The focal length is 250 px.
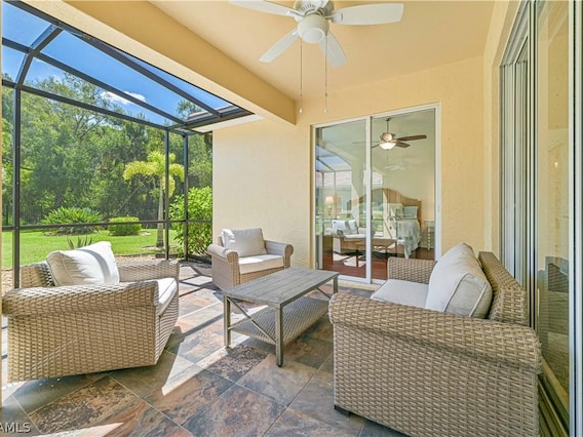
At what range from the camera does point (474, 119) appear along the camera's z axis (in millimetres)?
3055

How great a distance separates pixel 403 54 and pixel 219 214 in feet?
13.2

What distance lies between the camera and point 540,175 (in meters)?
1.54

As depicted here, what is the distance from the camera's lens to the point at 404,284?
7.39 ft

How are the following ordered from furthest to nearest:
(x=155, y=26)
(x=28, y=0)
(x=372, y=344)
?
(x=155, y=26) → (x=28, y=0) → (x=372, y=344)

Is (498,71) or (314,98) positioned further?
(314,98)

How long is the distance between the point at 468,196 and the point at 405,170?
0.81 meters

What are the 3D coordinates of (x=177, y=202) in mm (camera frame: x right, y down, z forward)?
(-2544, -348, 5540)

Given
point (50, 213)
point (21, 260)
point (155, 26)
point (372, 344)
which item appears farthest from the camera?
point (50, 213)

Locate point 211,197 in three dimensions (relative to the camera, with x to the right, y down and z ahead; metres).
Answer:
(-1.79, -0.47, 5.63)

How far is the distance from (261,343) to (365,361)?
116 centimetres

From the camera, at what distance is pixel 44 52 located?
105 inches

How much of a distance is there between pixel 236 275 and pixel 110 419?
6.26ft

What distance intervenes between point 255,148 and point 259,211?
119cm

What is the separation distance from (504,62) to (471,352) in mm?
2661

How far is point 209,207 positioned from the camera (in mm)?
5785

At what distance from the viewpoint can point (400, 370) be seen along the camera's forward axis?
1214 mm

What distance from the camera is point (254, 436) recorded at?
4.16ft

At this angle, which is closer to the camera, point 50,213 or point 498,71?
point 498,71

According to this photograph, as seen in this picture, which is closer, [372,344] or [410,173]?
[372,344]

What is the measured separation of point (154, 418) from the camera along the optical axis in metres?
1.37

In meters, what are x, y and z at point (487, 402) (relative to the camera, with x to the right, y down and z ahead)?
(0.80, 0.76, 1.05)

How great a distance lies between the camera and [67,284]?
171 centimetres
